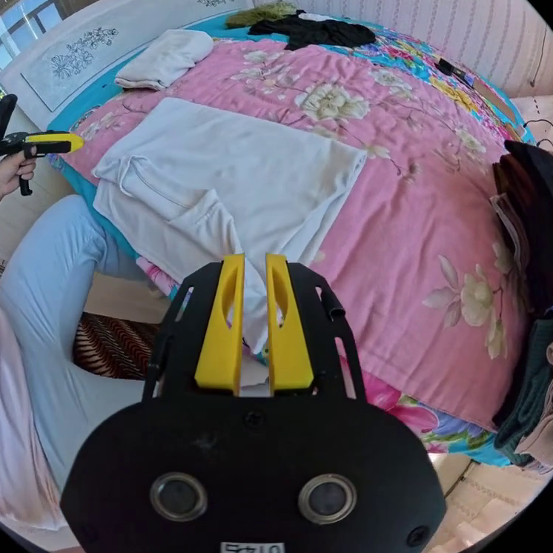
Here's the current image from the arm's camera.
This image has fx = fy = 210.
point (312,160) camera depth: 276 mm.
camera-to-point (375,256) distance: 250 mm.
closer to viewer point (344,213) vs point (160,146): Point (344,213).
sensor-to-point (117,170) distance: 304 mm.
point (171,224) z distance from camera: 278 mm.
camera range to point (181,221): 275 mm.
